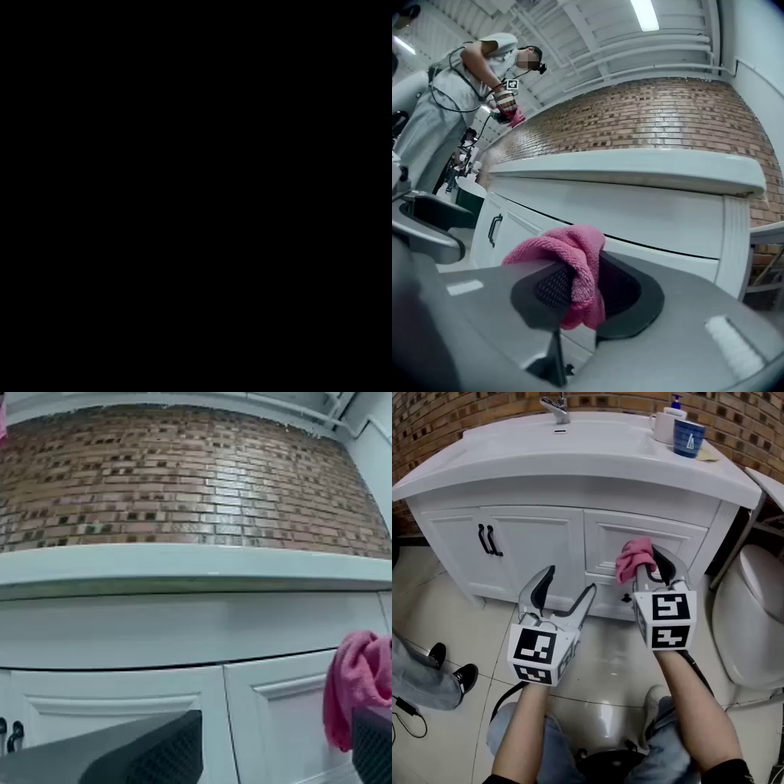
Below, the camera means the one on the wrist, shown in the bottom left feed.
- Next, the distance between point (345,548) and point (158,627). Measure in millimetres.
- 1055 mm
- Could you estimate how far point (307,510) is from the camera? Measure in millimetres.
- 970 mm
- What's the camera depth reading for point (210,602)? Measure in millimetres.
- 272 mm
- Depth-wise, point (117,606) or point (345,548): which comes first?
- point (117,606)
- Find which of point (225,533) and point (158,627) lies farther from the camera.
- point (225,533)
